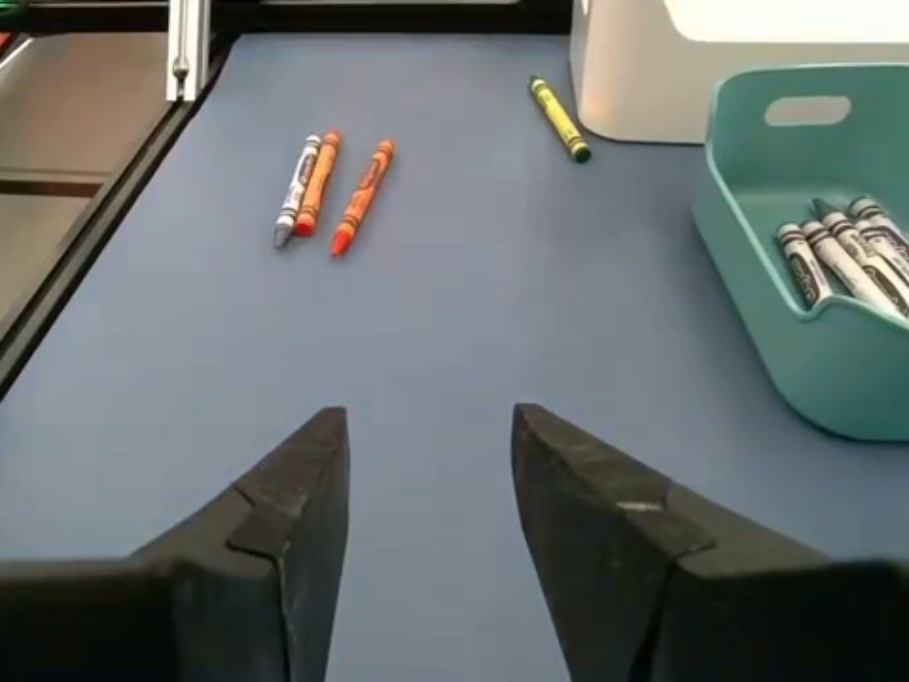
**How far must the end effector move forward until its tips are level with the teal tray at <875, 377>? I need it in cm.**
6.4

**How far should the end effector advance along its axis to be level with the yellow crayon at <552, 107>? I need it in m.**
0.274

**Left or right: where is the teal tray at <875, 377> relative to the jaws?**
right

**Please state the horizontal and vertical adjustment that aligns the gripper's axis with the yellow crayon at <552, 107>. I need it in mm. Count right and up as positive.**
[+92, +57]

